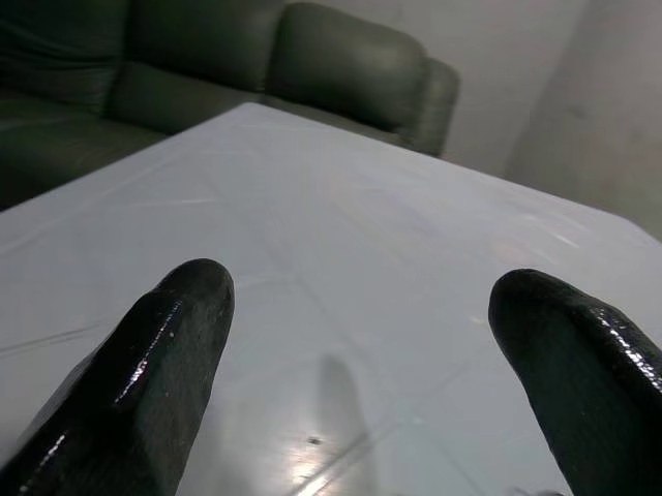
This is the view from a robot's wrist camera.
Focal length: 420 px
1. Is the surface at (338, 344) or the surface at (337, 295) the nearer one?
surface at (338, 344)
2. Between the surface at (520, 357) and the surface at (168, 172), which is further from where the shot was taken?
surface at (168, 172)
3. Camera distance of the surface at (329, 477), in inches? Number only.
6.3
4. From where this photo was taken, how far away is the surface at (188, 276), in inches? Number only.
3.4
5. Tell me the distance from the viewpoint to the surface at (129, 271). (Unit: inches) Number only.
9.3
